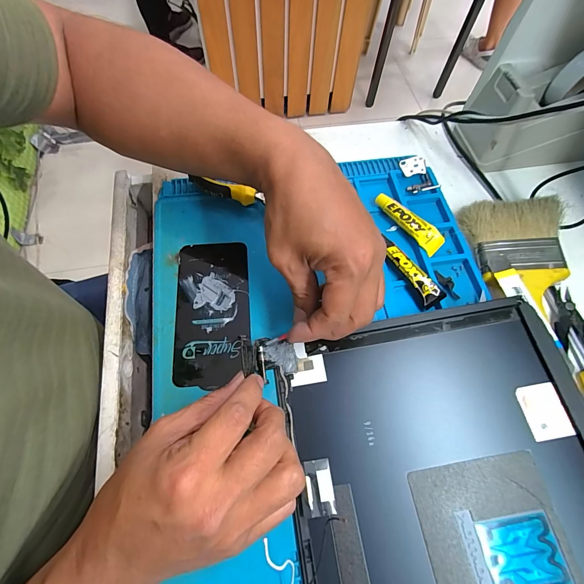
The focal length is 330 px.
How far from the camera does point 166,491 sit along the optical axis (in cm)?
17.3

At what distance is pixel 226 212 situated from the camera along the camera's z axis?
1.180 ft

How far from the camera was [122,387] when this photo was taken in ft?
1.010

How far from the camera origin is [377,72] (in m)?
1.420

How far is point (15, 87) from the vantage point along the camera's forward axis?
230mm

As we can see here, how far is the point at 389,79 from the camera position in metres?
1.618

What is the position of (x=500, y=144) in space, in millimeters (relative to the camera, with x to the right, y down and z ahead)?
(232, -164, 363)

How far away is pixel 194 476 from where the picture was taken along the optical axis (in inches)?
6.88

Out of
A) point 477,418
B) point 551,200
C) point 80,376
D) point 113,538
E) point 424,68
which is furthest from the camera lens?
point 424,68

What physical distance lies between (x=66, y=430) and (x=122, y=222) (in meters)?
0.223

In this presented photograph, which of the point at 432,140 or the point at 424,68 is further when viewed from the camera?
the point at 424,68

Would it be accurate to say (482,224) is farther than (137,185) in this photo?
No

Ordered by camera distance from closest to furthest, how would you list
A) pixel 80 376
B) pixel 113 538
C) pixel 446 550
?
1. pixel 113 538
2. pixel 446 550
3. pixel 80 376

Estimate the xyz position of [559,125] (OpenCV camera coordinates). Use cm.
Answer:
(29.0, -18.0, 35.4)

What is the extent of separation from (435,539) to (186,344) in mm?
241

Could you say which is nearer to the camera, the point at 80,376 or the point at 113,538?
the point at 113,538

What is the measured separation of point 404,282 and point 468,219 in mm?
103

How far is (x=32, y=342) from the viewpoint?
251mm

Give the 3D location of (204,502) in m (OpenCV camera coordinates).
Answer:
(-0.047, 0.112, 0.175)

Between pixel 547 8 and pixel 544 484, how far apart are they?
1.442 feet

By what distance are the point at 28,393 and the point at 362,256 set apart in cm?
26.1

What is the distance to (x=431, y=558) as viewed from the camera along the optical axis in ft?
0.731

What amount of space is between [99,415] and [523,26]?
56.4 cm
